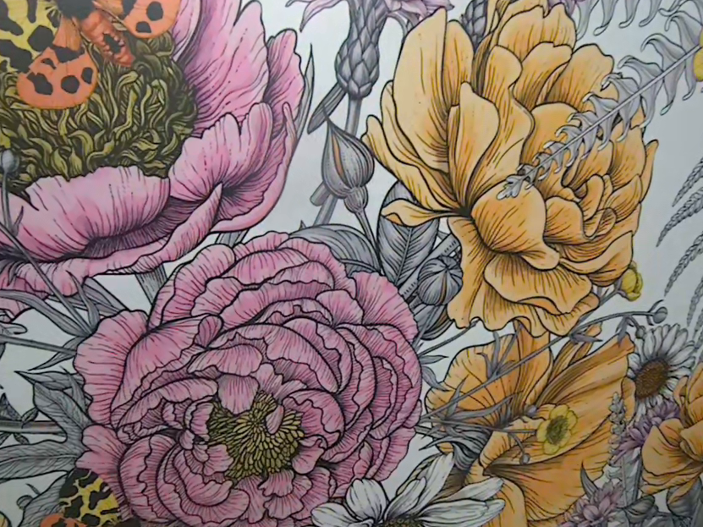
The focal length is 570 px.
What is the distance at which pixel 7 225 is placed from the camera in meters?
0.415

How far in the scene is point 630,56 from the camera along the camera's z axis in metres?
0.575

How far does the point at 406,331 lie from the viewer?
0.575m

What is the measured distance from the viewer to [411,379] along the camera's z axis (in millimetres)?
595

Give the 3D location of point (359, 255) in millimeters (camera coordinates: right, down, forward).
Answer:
(6, -6, 531)

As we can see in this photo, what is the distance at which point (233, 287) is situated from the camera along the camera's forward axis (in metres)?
0.494

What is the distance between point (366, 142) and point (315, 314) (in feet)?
0.499

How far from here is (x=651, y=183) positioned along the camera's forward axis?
0.634m

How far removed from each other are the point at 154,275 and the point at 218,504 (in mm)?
236

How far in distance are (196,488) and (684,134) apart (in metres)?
0.609

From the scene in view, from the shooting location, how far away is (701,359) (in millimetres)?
758

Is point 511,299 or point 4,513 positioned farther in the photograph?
point 511,299

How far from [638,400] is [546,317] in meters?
0.213

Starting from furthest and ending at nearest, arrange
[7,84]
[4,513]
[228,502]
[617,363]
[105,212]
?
[617,363] > [228,502] > [4,513] > [105,212] > [7,84]

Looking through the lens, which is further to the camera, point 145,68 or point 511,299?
point 511,299

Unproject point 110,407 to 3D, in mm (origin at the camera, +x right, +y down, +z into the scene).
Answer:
(-212, 119, 484)

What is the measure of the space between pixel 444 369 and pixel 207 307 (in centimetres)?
26.2

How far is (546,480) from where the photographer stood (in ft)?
2.371

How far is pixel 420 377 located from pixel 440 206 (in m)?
0.170

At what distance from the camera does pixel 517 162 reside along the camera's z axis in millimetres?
565

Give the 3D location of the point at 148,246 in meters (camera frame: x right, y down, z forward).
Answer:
(-0.166, -0.012, 0.458)

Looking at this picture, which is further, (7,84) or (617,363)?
(617,363)

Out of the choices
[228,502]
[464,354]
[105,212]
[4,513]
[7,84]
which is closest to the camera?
[7,84]
